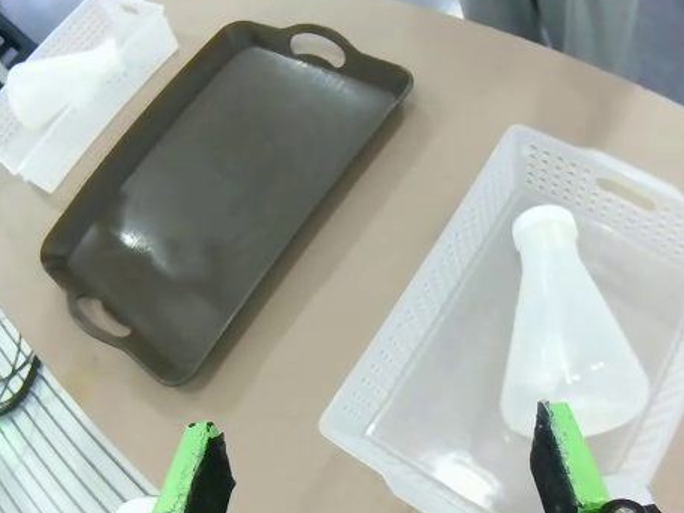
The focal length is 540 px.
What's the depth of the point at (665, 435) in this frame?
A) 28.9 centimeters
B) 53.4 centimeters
A)
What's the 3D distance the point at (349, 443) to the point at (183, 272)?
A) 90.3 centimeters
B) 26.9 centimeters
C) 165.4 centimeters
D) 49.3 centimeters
B)
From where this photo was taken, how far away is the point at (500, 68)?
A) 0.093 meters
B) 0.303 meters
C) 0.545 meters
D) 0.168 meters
C)
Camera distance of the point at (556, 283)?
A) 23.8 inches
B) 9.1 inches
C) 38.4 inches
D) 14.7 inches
D)
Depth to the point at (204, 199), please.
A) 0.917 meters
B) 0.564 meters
B)
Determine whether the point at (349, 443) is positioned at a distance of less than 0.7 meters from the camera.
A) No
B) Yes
B)
